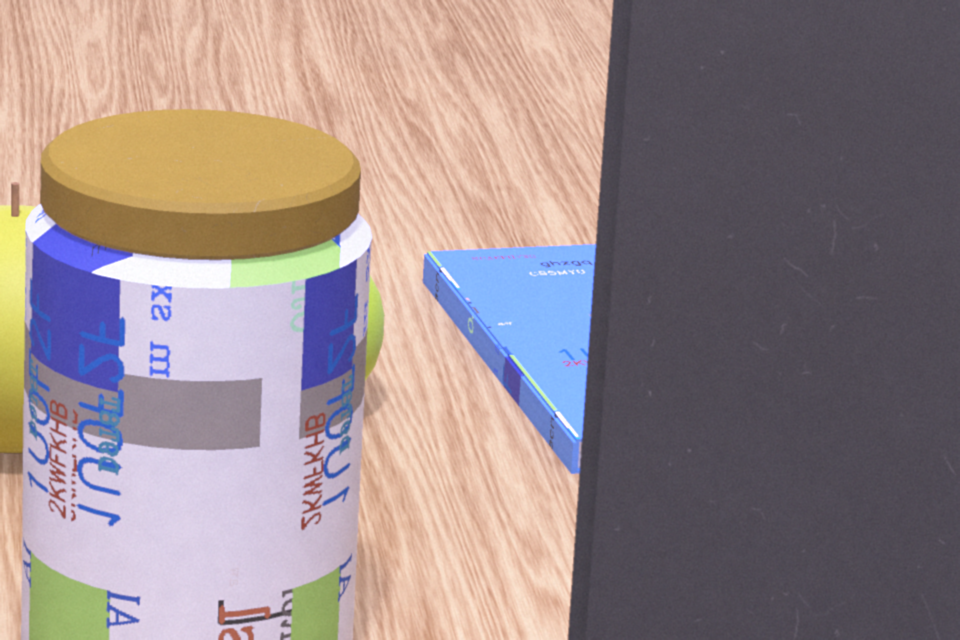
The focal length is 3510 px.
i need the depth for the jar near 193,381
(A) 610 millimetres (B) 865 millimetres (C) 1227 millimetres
(B)
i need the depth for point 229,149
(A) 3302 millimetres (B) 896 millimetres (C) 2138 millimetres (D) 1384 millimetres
(B)
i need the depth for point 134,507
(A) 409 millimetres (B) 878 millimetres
(B)
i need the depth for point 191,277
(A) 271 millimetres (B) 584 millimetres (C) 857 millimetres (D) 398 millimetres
(C)
